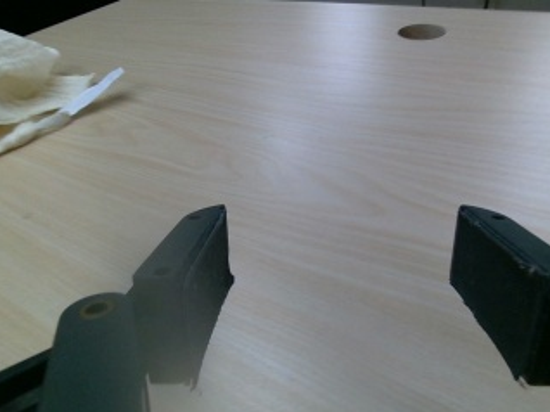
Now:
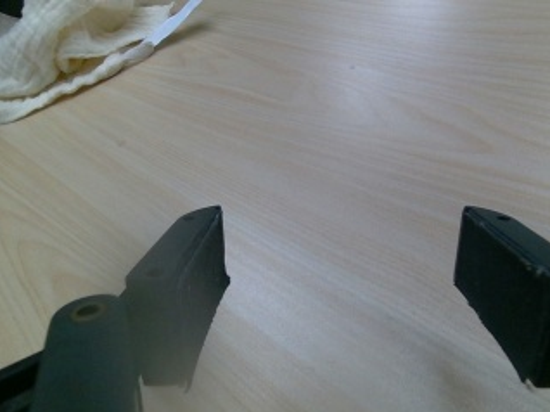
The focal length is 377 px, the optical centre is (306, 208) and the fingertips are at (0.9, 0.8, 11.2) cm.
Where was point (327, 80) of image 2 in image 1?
[241, 150]
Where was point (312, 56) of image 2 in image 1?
[228, 127]
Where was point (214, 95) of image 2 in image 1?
[130, 165]
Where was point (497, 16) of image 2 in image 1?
[390, 94]
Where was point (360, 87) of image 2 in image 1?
[271, 156]
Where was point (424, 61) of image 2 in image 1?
[328, 132]
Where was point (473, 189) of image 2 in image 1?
[367, 249]
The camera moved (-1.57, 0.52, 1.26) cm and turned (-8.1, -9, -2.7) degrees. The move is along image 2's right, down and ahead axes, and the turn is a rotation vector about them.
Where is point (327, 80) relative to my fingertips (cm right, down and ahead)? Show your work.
In image 1: (241, 150)
Lens distortion: small
With the camera's turn undone = (241, 150) rotated by (8.1, 9, 2.7) degrees = (304, 93)
Disparity in x = 304 - 327 = -23 px
Pixels from centre = 304 - 306 = -2 px
Depth = (focal length * move right - pixels from centre * move ahead) / disparity = (377 * (-1.57) - (-2) * 1.26) / (-23) = (-591.89 - (-2.52)) / (-23) = -589.37 / (-23) = 25.6 cm
Right of the camera = (x - centre x) * depth / focal length = (327 - 306) * 25.6 / 377 = 1.4 cm
Down from the camera = (y - centre y) * depth / focal length = (80 - 208) * 25.6 / 377 = -8.7 cm
Offset = (right, down, depth) - fingertips = (1.4, -8.7, 25.6) - (0.9, 0.8, 11.2) = (0.5, -9.5, 14.4) cm
Between the fingers? no
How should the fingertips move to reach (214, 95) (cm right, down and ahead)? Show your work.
In image 1: (130, 165)
Lens distortion: small
With the camera's turn undone = (130, 165) rotated by (8.1, 9, 2.7) degrees = (197, 107)
Disparity in x = 197 - 214 = -17 px
Pixels from centre = 197 - 306 = -109 px
Depth = (focal length * move right - pixels from centre * move ahead) / disparity = (377 * (-1.57) - (-109) * 1.26) / (-17) = (-591.89 - (-137.34)) / (-17) = -454.55 / (-17) = 26.7 cm
Right of the camera = (x - centre x) * depth / focal length = (214 - 306) * 26.7 / 377 = -6.5 cm
Down from the camera = (y - centre y) * depth / focal length = (95 - 208) * 26.7 / 377 = -8.0 cm
Offset = (right, down, depth) - fingertips = (-6.5, -8.0, 26.7) - (0.9, 0.8, 11.2) = (-7.4, -8.8, 15.5) cm
Between the fingers? no
